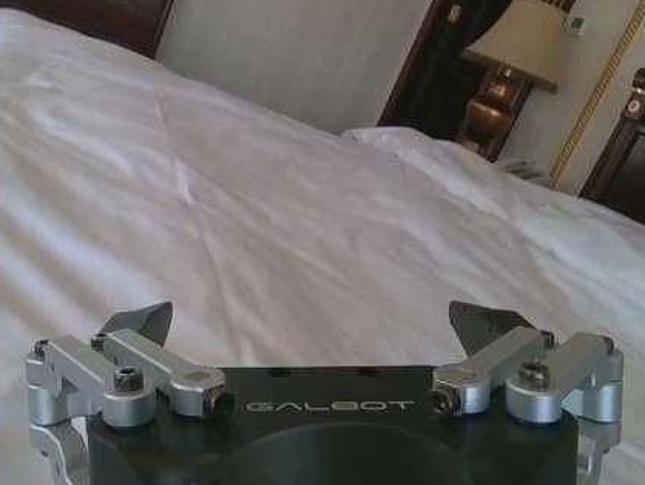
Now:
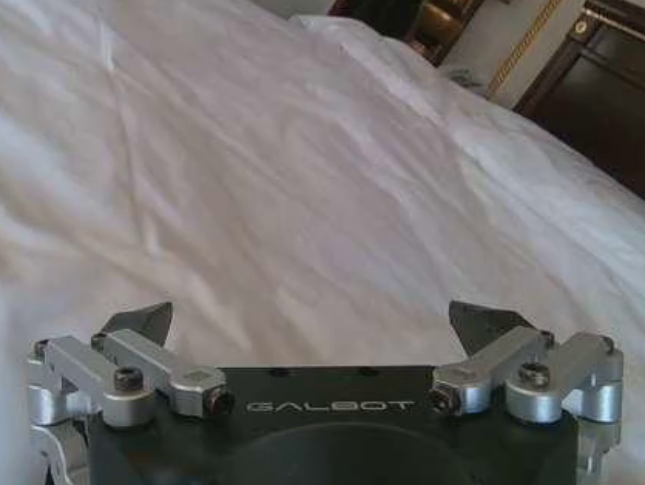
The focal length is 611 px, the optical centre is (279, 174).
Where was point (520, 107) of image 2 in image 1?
[586, 192]
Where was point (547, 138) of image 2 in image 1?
[620, 220]
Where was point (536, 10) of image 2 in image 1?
[584, 95]
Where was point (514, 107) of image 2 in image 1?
[580, 193]
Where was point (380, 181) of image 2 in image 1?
[455, 281]
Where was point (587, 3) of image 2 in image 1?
[635, 82]
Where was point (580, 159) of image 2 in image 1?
out of view
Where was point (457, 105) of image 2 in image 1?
[520, 198]
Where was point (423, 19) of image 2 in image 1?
[472, 118]
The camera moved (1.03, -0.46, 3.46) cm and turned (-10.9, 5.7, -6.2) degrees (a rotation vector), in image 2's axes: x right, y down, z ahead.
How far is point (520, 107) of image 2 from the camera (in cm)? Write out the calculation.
In image 1: (586, 192)
Lens distortion: small
With the camera's turn undone = (586, 192) rotated by (10.9, -5.7, 6.2) degrees = (518, 106)
Shift in x = 518 - 520 = -2 px, too small to triangulate
Estimated depth ≈ 239.0 cm
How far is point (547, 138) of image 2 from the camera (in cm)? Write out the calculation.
In image 1: (620, 220)
Lens distortion: small
With the camera's turn undone = (620, 220) rotated by (10.9, -5.7, 6.2) degrees = (543, 136)
Shift in x = 543 - 547 = -4 px, too small to triangulate
Estimated depth ≈ 196.8 cm
